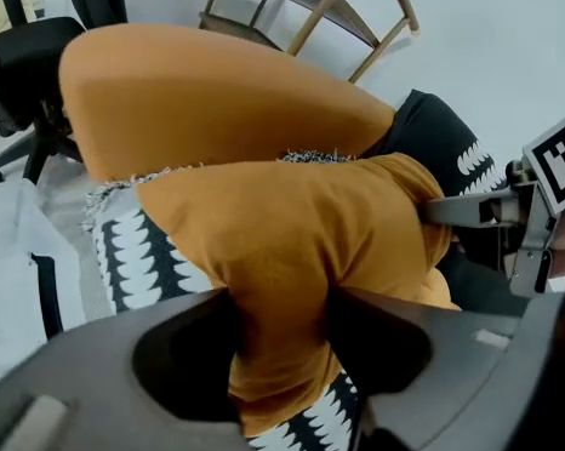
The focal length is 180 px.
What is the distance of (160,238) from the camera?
185 millimetres

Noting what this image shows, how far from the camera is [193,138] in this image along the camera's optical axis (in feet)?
0.579

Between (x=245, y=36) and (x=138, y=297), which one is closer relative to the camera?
(x=138, y=297)

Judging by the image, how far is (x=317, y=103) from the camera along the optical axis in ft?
0.707

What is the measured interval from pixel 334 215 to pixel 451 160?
1.415 feet

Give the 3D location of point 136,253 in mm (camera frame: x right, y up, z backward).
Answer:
(-158, -35, -172)

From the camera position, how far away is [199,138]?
0.180 m

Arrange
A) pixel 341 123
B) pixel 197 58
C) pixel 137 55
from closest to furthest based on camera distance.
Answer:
pixel 137 55, pixel 197 58, pixel 341 123

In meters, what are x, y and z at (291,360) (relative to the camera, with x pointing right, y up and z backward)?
(0.005, -0.072, -0.089)

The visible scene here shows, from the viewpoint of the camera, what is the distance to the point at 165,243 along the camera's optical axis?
0.607ft

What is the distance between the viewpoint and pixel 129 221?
6.96 inches

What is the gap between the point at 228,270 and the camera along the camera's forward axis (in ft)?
0.266

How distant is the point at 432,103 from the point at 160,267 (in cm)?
60.2

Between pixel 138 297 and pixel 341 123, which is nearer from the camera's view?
pixel 138 297

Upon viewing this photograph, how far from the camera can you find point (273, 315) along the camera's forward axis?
8.2 centimetres

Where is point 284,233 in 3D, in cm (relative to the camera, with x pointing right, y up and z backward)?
(0.1, -0.4, -8.4)

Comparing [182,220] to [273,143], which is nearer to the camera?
[182,220]

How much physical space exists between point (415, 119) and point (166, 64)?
1.624ft

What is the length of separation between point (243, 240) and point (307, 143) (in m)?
0.245

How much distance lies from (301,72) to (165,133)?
0.175 metres

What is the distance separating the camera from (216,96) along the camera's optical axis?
150 millimetres

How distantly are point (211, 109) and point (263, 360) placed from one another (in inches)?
8.30

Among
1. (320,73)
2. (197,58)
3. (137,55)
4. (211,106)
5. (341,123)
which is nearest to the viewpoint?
(137,55)
